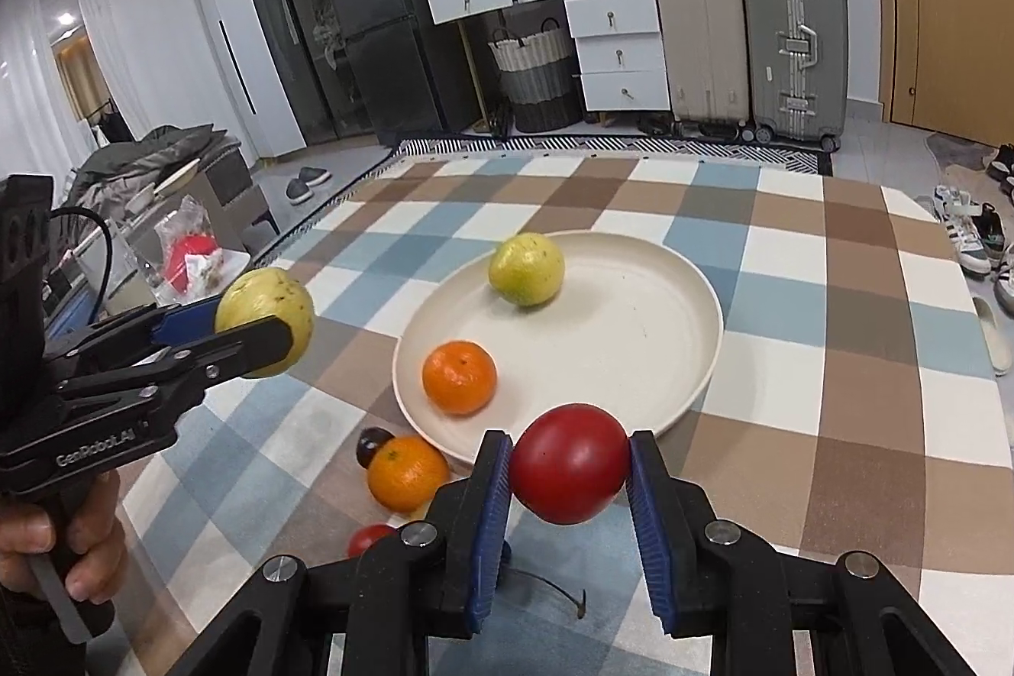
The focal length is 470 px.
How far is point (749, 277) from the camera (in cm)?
31.3
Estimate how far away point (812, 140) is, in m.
1.35
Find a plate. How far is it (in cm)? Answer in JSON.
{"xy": [644, 338], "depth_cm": 28.2}
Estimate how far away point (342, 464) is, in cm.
25.3
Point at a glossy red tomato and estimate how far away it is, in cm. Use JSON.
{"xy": [569, 464], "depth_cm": 10.9}
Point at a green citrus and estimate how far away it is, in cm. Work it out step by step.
Position in the image: (527, 269)
Edges: (498, 246), (558, 292)
Span in the image = sqrt((558 - 498)**2 + (292 - 246)**2) = 76 px
Real span ~ 4.9 cm
Distance = focal length * real span / span in the image = 470 * 4.9 / 76 = 30.3 cm
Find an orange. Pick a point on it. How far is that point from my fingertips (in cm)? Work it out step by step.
Where the fingertips would meet: pixel (573, 462), depth ~ 12.9 cm
Orange: pixel (460, 377), depth ~ 24.5 cm
Ahead = object depth - fingertip depth = 24.5 - 12.9 = 11.6 cm
Right of the fingertips ~ -5.9 cm
Down from the fingertips ~ -1.3 cm
Straight-line distance = sqrt(ahead**2 + right**2 + down**2) = sqrt(11.6**2 + (-5.9)**2 + (-1.3)**2) = 13.1 cm
